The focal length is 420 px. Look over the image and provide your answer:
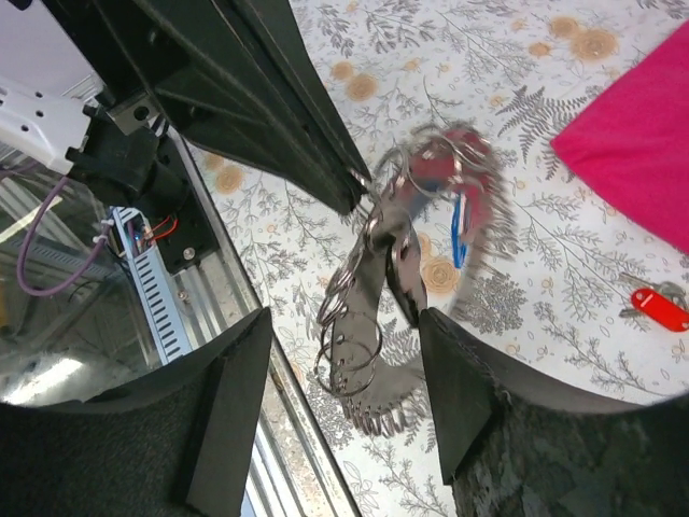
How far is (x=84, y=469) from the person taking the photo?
0.05m

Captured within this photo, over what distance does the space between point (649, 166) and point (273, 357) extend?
0.41 metres

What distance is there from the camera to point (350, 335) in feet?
0.49

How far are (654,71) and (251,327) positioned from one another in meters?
0.50

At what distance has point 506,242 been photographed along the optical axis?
42.3 cm

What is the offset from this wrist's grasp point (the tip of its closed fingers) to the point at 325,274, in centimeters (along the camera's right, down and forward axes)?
(-2.4, -0.7, 31.1)

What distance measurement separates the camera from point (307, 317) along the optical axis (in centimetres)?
45.2

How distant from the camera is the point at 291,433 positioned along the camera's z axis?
0.42 metres

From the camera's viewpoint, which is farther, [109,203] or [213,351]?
[109,203]

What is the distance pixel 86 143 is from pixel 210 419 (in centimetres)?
40.9

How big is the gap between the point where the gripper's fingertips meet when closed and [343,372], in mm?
21

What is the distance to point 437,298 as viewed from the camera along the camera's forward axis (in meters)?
0.42

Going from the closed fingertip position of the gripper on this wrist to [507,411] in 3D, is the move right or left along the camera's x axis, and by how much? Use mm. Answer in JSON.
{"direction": "right", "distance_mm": 27}

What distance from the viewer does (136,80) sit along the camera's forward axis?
0.515 feet

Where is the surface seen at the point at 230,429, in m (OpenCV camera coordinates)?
(-0.028, 0.039, 0.099)

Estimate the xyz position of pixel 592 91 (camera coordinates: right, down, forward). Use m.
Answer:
(0.262, -0.185, 0.447)

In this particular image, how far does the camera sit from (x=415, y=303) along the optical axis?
16.5 centimetres

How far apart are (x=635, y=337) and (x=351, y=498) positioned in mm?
295

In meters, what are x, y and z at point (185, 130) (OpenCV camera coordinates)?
(-0.064, -0.052, 0.164)

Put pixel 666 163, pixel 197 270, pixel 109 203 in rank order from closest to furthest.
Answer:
pixel 666 163 < pixel 109 203 < pixel 197 270

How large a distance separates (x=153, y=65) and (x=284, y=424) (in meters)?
0.36

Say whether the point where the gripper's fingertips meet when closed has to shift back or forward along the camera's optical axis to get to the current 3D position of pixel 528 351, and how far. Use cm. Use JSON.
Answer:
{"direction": "forward", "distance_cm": 23.9}

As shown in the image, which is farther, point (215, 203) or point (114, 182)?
point (215, 203)

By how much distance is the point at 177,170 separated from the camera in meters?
0.55

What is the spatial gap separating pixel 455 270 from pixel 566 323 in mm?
112

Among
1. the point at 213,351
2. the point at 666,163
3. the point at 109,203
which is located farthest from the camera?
the point at 109,203

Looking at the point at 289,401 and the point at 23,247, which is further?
the point at 23,247
